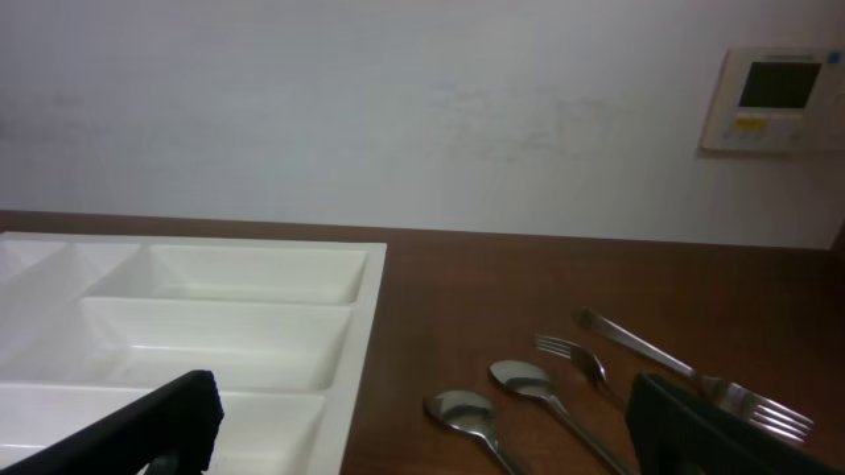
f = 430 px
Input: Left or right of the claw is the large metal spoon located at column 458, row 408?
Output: right
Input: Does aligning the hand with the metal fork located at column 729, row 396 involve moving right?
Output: yes
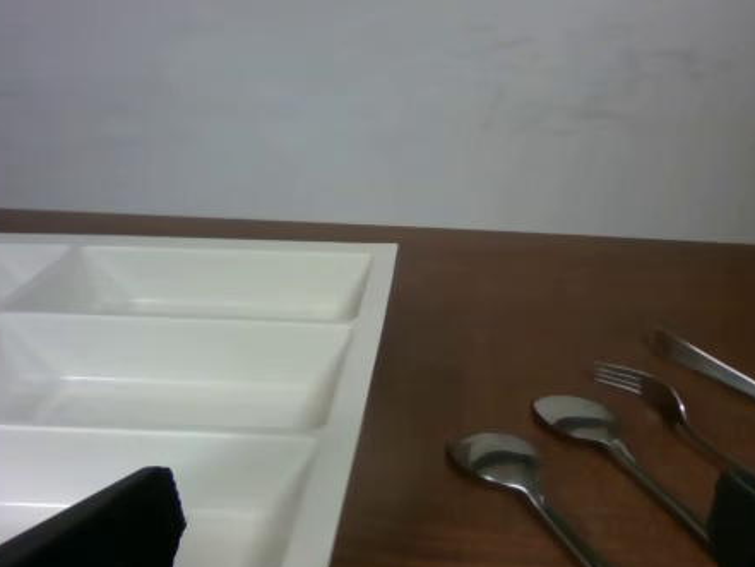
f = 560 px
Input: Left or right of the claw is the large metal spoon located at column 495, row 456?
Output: right
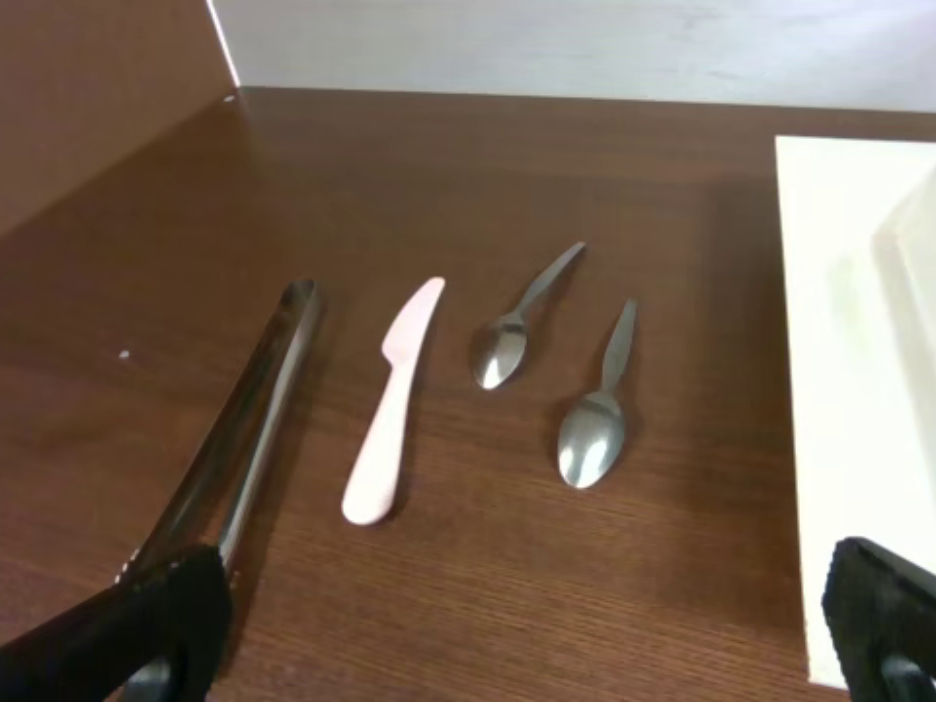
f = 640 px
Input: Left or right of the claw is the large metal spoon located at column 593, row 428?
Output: right
